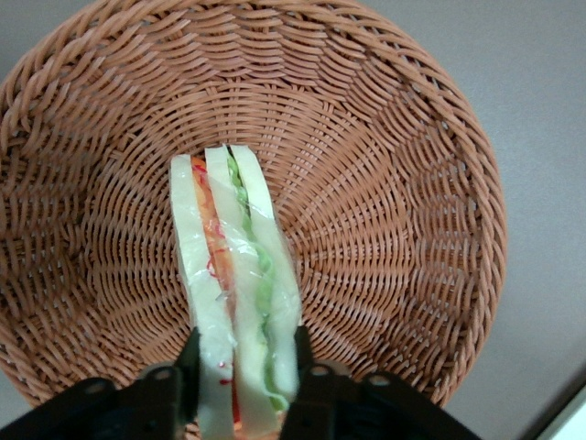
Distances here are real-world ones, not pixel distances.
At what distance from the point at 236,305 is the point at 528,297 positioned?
0.754 feet

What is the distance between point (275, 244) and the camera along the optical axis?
157 millimetres

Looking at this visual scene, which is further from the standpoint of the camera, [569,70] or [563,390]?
[563,390]

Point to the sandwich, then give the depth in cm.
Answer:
(233, 276), 14.5 cm

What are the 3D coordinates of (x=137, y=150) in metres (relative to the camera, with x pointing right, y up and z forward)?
(-0.096, 0.045, 0.215)

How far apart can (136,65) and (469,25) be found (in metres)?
0.20

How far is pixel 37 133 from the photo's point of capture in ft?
0.59

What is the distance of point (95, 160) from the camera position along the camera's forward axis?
0.22 m

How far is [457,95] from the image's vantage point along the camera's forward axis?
17.5 cm

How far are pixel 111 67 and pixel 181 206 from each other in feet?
0.28

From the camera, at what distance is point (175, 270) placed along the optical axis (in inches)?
9.22

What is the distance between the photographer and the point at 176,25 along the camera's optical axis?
17.0 centimetres

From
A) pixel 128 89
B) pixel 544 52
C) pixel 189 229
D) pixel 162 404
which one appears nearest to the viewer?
pixel 162 404

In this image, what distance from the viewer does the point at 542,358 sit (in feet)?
0.89

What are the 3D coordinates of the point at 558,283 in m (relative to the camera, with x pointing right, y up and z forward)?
(0.192, -0.043, 0.258)

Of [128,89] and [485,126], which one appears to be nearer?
[128,89]

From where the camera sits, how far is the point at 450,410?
281mm

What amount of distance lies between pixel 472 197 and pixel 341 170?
7.6 centimetres
